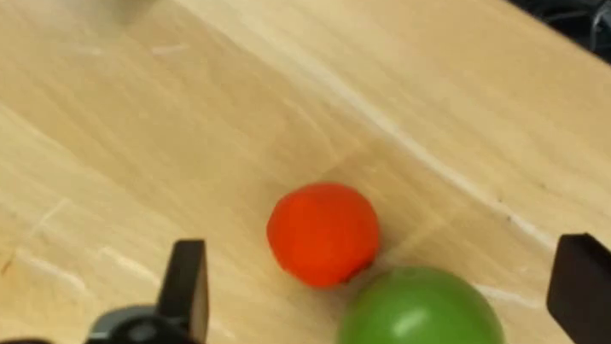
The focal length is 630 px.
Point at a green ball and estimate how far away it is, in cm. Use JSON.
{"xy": [420, 331], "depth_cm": 22.5}
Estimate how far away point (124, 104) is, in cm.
29.4
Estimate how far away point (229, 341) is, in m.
0.296
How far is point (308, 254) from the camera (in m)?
0.244
